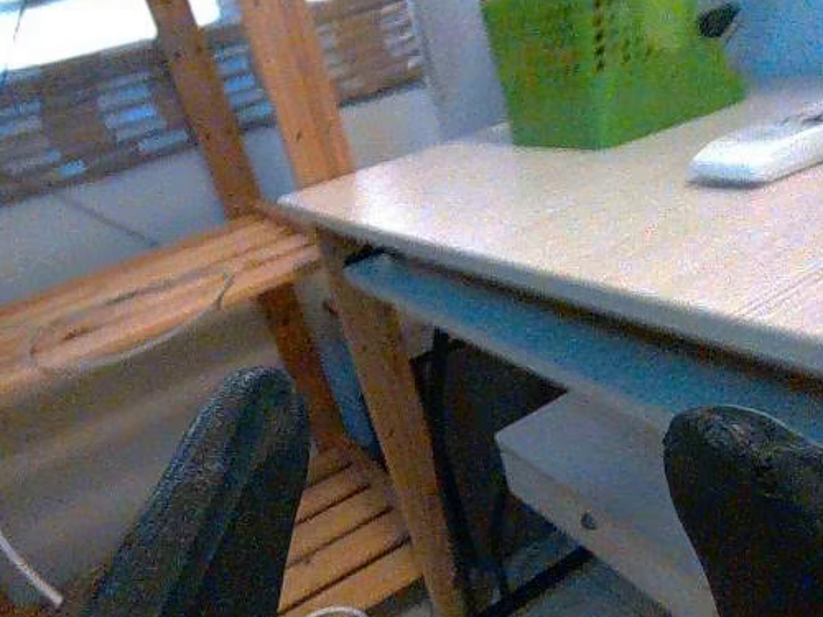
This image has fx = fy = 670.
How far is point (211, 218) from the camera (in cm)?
106.9
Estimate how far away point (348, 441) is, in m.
1.236
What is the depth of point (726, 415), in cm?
9.3
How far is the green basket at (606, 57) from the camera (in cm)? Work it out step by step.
True size: about 16.3 cm
Edges: (500, 85), (699, 33)
Size in the image = sqrt((699 - 500)^2 + (85 - 33)^2) = 206 px
Depth = focal length * true size / size in the image = 670 * 16.3 / 206 = 53.0 cm
